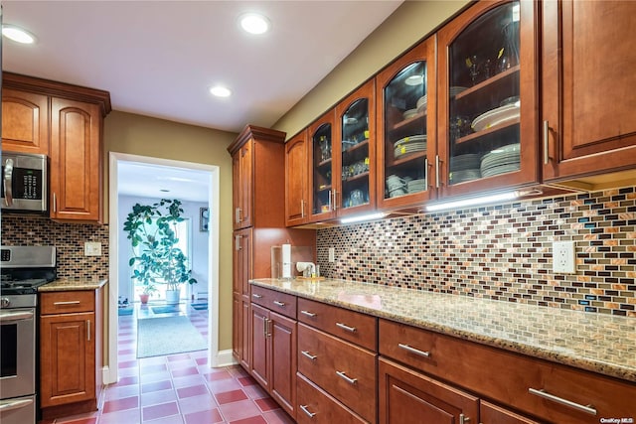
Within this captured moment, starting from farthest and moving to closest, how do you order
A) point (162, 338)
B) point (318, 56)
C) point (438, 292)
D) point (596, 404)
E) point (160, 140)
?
point (162, 338), point (160, 140), point (318, 56), point (438, 292), point (596, 404)

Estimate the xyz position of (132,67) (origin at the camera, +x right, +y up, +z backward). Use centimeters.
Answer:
(-130, 102, -245)

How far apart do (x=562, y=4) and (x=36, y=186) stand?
10.4 feet

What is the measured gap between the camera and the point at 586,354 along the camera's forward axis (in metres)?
0.86

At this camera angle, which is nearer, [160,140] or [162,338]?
[160,140]

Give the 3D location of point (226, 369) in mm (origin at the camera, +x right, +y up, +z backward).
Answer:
(-888, -1526, -3377)

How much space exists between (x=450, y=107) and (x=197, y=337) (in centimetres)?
425

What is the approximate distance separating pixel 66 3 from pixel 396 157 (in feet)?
6.24

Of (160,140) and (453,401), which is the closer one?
(453,401)

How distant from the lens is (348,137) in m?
2.30

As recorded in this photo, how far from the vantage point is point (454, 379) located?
1.14 metres

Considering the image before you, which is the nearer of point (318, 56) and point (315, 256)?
point (318, 56)

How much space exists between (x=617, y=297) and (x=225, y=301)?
3.18m

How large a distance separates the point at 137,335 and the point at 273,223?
300 centimetres

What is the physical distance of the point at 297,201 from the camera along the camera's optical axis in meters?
2.92

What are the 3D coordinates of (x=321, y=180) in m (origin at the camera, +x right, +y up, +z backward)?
(0.03, 0.24, -2.63)

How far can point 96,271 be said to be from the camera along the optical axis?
9.98ft

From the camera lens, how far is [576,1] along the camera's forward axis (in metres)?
1.10

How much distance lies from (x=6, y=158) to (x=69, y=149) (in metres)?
0.37

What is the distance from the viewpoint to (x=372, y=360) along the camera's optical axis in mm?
1505

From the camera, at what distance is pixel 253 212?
3.03 m

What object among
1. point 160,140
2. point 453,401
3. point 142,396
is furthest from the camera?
point 160,140

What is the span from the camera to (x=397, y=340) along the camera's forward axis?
138 centimetres
